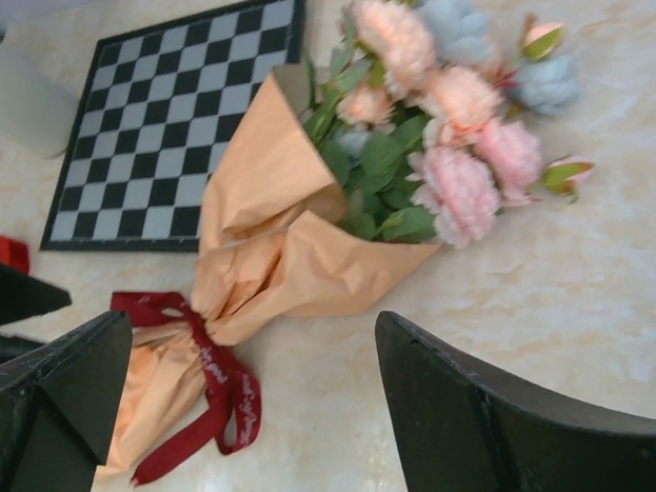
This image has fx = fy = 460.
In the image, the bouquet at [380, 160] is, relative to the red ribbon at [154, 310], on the right.
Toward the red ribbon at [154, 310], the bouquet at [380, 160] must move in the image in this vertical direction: down.
